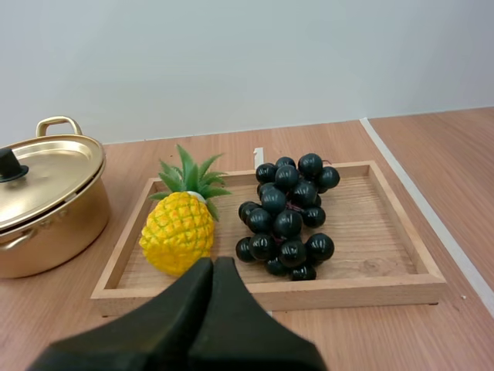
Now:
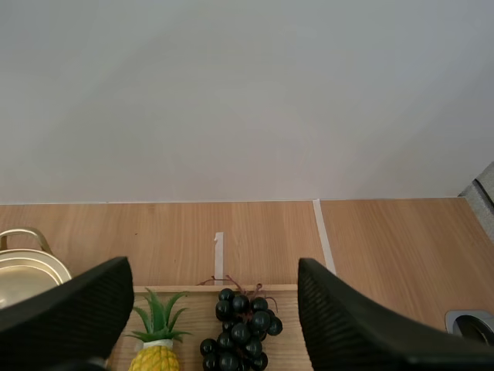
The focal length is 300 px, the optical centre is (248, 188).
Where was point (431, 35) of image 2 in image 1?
out of view
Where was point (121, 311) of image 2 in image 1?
on the gripper
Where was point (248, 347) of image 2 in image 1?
[297, 191]
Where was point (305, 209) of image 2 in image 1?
[352, 125]
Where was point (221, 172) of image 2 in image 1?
[257, 81]
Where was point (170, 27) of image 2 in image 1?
out of view
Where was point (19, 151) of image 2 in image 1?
[68, 68]
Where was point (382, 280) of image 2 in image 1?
[461, 165]
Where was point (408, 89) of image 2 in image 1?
out of view
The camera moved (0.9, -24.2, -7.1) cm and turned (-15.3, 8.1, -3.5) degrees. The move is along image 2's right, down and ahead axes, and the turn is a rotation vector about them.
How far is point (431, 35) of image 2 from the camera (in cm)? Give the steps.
Match in image 1: out of view, so can't triangulate
Depth by eye ~ 29.1 cm
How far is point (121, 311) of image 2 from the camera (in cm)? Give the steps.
Match in image 1: it moves with the camera, so can't triangulate
Depth by eye ~ 10.5 cm
